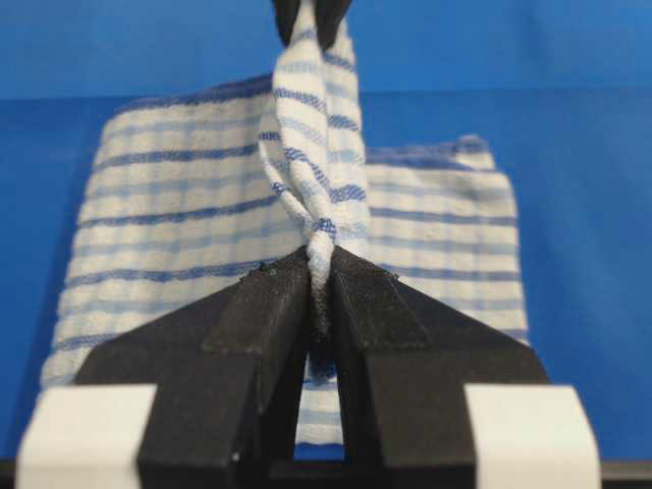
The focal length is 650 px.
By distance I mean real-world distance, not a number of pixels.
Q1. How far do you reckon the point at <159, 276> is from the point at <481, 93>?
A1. 18.3 cm

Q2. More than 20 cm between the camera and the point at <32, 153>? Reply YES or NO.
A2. YES

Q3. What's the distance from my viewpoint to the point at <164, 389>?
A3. 7.3 cm

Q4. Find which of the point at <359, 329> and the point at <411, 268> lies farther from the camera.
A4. The point at <411, 268>

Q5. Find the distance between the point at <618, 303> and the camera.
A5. 27.4 cm

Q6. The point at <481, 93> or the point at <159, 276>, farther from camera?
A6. The point at <481, 93>

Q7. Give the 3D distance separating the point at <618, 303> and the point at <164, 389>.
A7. 24.8 cm

